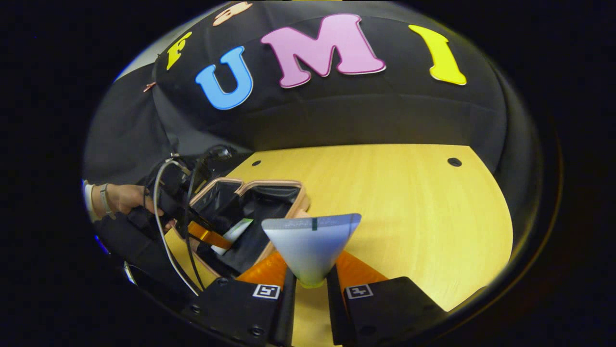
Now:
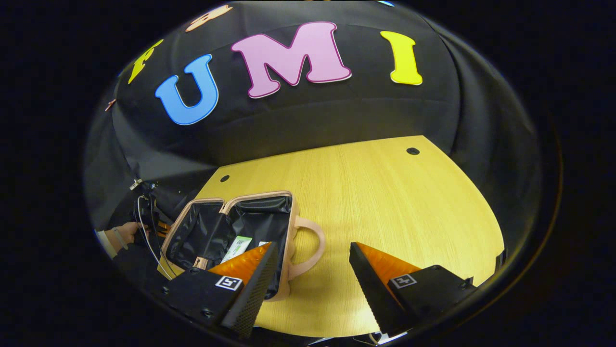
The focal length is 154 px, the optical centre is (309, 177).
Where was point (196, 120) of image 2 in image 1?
[232, 106]
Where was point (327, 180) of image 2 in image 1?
[350, 178]
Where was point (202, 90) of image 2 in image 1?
[238, 79]
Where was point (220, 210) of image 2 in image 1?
[236, 190]
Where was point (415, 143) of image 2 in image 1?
[459, 154]
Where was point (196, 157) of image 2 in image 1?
[233, 140]
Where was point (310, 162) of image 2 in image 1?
[340, 158]
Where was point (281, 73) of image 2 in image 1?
[310, 64]
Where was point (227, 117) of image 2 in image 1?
[261, 105]
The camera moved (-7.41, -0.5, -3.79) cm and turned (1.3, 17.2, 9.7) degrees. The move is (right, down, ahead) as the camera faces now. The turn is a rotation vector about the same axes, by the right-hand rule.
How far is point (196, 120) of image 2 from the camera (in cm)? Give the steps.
Match in image 1: (232, 106)
Lens distortion: too large to triangulate
Depth ~ 46.1 cm
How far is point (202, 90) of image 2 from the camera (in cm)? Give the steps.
Match in image 1: (238, 79)
Lens distortion: too large to triangulate
Depth ~ 37.5 cm
